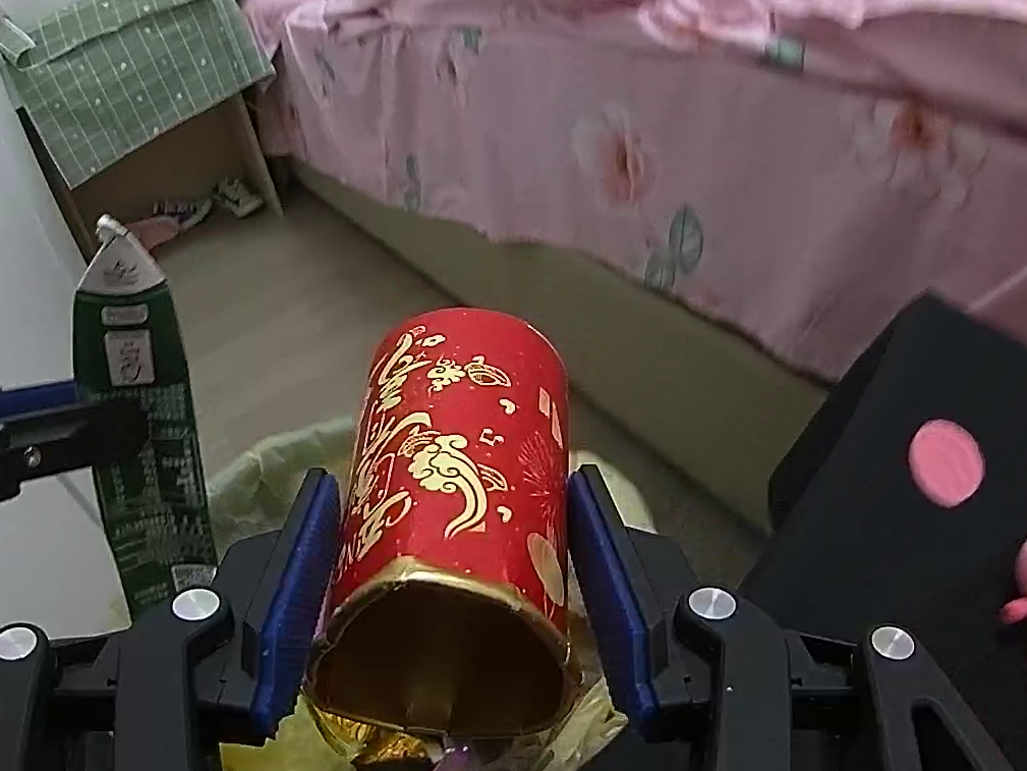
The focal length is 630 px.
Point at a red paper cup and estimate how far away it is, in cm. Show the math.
Position in the image: (430, 634)
Opposite edges: (348, 501), (565, 544)
Apparent size = √((565 - 348)² + (544 - 501)²) = 221 px
True size ≈ 4.0 cm
Depth = focal length × true size / apparent size = 630 × 4.0 / 221 = 11.4 cm
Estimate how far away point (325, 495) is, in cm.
11.1
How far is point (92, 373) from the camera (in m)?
0.16
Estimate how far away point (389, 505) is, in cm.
10.4
